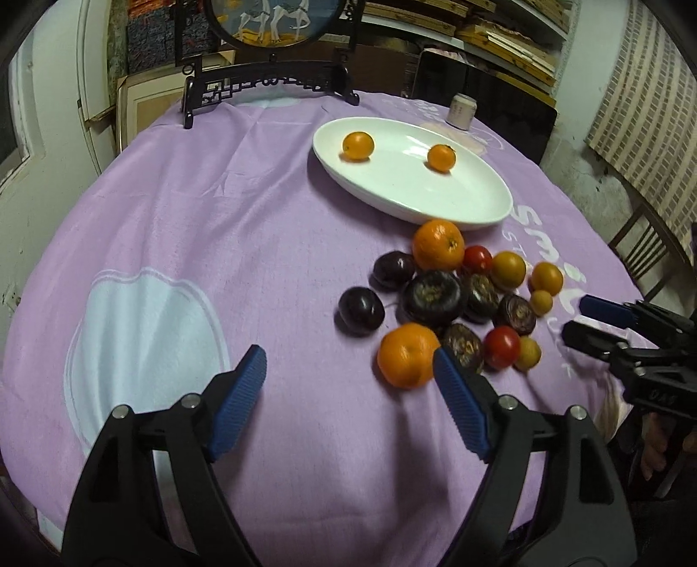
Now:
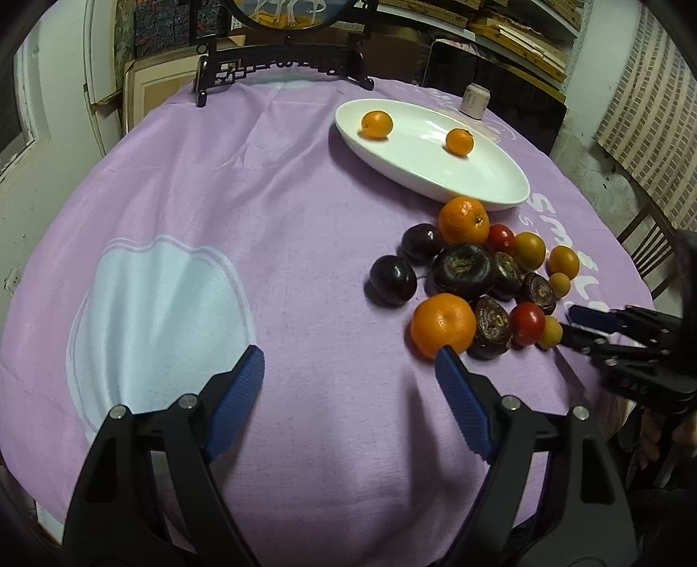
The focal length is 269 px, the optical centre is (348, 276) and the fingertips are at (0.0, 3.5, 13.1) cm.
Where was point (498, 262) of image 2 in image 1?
[472, 286]
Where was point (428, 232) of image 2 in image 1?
[398, 260]
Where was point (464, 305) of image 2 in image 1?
[430, 336]
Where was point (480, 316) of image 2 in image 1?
[448, 345]
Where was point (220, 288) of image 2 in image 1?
[198, 322]
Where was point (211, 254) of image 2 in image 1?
[189, 289]
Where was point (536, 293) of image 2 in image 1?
[513, 314]
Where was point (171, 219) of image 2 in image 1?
[155, 250]
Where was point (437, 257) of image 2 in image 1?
[408, 284]
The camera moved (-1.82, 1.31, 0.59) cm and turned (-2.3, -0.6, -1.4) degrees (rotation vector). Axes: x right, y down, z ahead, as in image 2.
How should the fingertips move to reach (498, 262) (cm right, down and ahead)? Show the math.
Same point in image 1: (472, 286)
Lens distortion: too large to triangulate
Estimated depth ≈ 18.2 cm
Right of the camera ≈ 11.5 cm
Down from the camera ≈ -1.1 cm
From the fingertips = (right, down, depth) - fingertips = (11.5, -1.1, 18.2) - (0.0, 3.5, 13.1) = (11.5, -4.6, 5.1) cm
Would the fingertips close on that exact spot? no
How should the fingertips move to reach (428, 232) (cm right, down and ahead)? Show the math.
Same point in image 1: (398, 260)
Lens distortion: too large to triangulate
Estimated depth ≈ 18.3 cm
Right of the camera ≈ 5.7 cm
Down from the camera ≈ -3.1 cm
From the fingertips = (right, down, depth) - fingertips = (5.7, -3.1, 18.3) - (0.0, 3.5, 13.1) = (5.7, -6.6, 5.2) cm
Would the fingertips close on that exact spot? no
